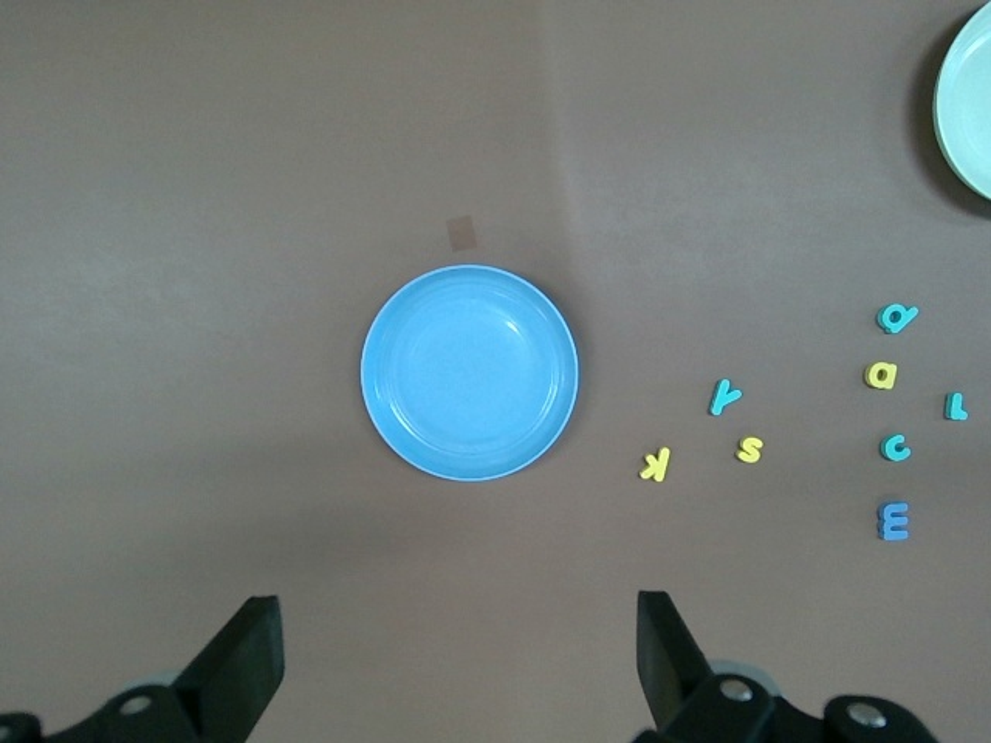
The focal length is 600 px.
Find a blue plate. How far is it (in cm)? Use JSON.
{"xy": [469, 359], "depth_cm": 56.4}
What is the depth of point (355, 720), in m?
0.605
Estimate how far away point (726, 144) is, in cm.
54.9
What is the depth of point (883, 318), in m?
0.558
